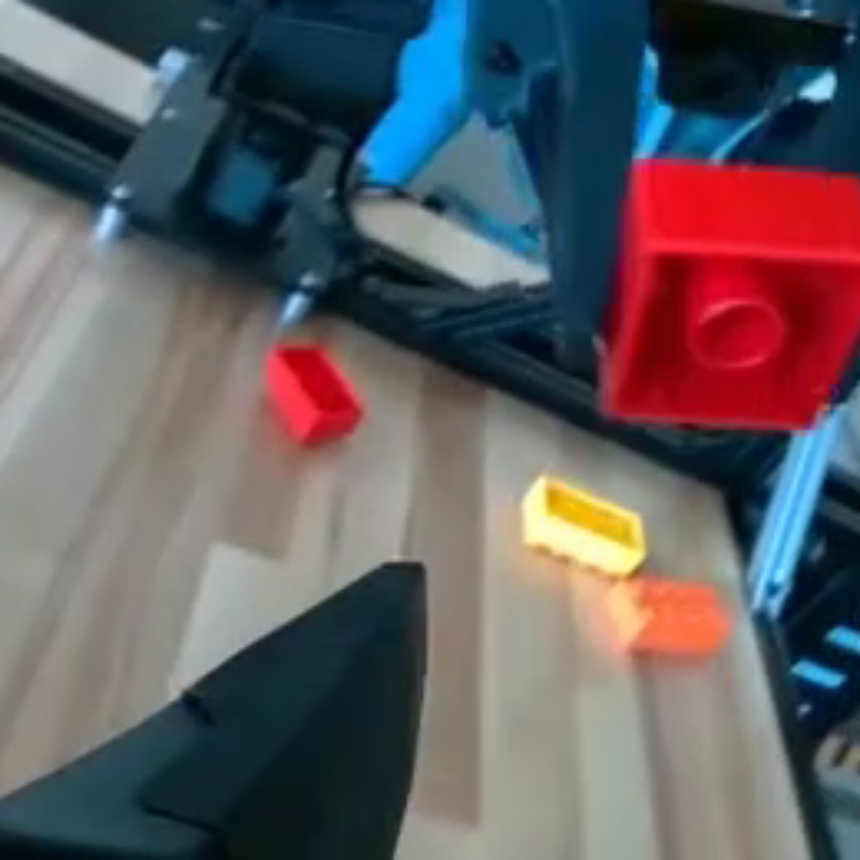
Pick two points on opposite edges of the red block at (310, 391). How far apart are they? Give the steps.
Physical span: about 5.4 cm
Endpoints: (287, 345), (333, 437)
Span in the image = sqrt((333 - 287)^2 + (437 - 345)^2) = 103 px
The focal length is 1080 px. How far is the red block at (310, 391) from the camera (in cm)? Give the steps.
Distance = focal length * physical span / span in the image = 1080 * 5.4 / 103 = 56.6 cm
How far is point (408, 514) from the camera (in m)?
0.539
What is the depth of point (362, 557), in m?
0.499
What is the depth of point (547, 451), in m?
0.648
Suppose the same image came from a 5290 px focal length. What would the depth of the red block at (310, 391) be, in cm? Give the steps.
Distance = focal length * physical span / span in the image = 5290 * 5.4 / 103 = 277.3 cm
